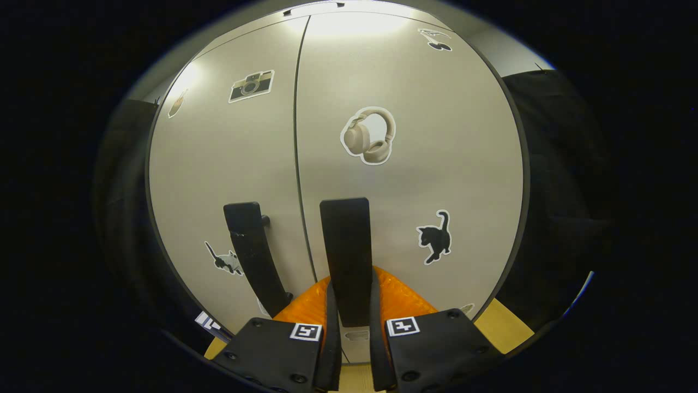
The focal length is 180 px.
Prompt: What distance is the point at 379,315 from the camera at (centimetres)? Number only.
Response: 7.5

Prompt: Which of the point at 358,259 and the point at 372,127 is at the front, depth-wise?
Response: point at 358,259

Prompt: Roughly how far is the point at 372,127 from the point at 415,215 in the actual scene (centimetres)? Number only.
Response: 9.4

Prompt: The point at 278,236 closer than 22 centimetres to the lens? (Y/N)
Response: Y

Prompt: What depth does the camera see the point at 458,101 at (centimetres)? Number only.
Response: 12.8

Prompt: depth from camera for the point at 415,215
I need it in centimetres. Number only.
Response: 14.9

